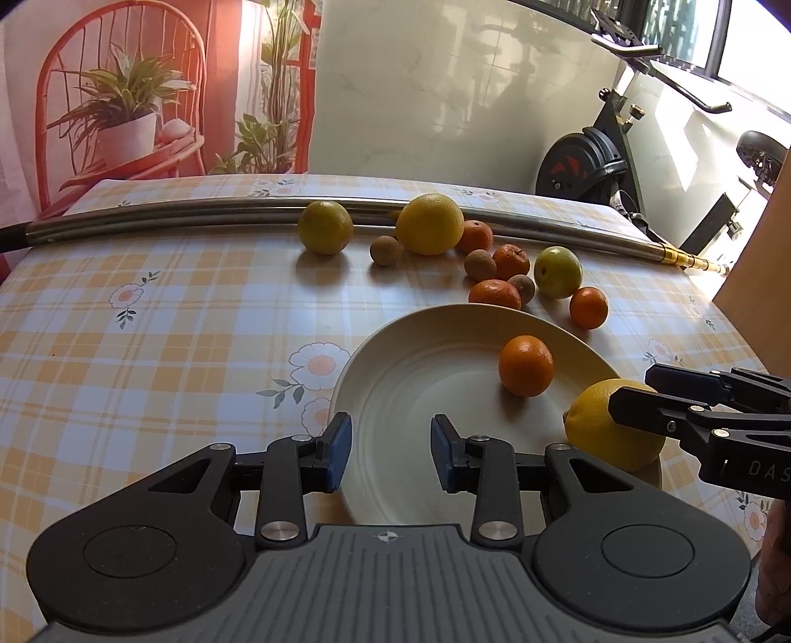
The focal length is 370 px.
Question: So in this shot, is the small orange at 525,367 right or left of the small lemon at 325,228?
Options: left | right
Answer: right

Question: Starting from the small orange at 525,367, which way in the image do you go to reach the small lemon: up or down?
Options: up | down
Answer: up

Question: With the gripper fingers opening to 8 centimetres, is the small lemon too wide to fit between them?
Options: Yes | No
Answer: No

